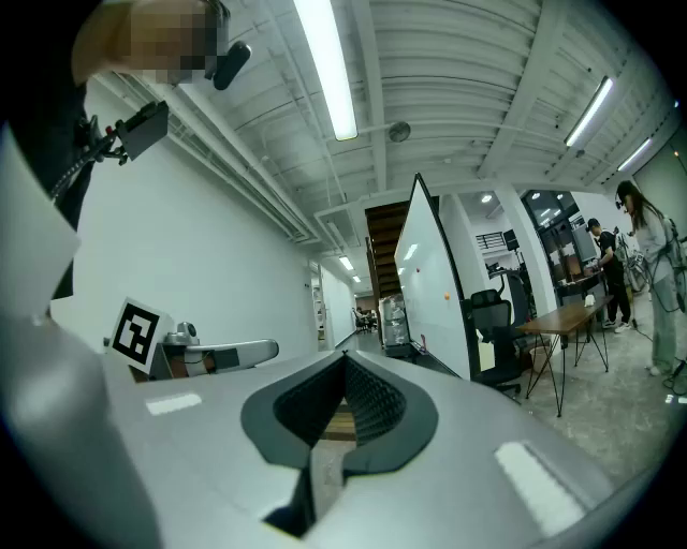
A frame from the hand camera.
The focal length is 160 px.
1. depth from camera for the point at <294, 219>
7 ft
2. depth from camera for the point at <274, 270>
7 ft
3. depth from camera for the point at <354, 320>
16 ft
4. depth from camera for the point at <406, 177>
7 ft
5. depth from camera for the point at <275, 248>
7 ft
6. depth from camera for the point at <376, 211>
8 ft
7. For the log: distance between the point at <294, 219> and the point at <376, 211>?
4 ft
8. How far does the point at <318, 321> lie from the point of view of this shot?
11 ft
